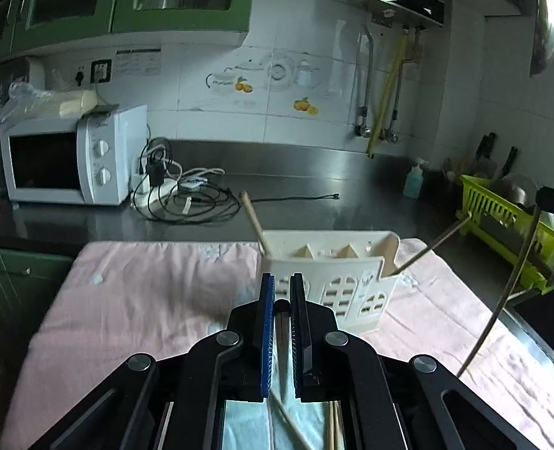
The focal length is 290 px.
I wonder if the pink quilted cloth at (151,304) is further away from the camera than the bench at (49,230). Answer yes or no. No.
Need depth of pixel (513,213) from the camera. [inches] 22.7 inches.
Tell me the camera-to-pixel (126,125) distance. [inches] 26.0 inches.
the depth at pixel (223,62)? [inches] 34.8 inches.
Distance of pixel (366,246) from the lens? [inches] 15.4 inches.
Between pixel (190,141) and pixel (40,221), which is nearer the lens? Pixel (40,221).
